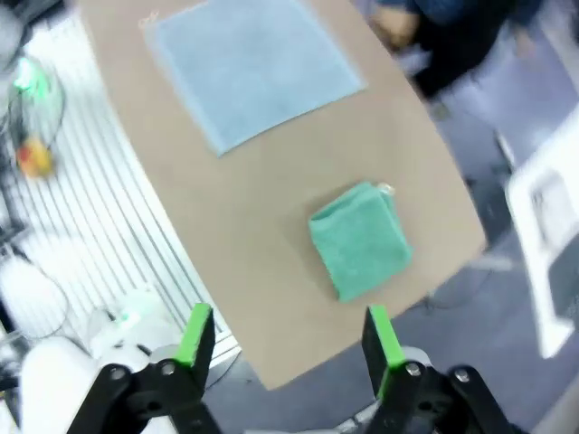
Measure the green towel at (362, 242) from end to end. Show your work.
True size ≈ 18.5 cm
Endpoints: (341, 196), (381, 283)
Apparent size = √((381 - 341)² + (283 - 196)²) = 96 px
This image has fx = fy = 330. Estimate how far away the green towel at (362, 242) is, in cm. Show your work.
Depth = focal length × true size / apparent size = 330 × 18.5 / 96 = 63.6 cm
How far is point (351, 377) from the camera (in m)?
1.543
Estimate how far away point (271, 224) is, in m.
0.598
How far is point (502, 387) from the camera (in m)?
1.751
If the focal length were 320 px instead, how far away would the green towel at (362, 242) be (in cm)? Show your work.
Depth = focal length × true size / apparent size = 320 × 18.5 / 96 = 61.7 cm
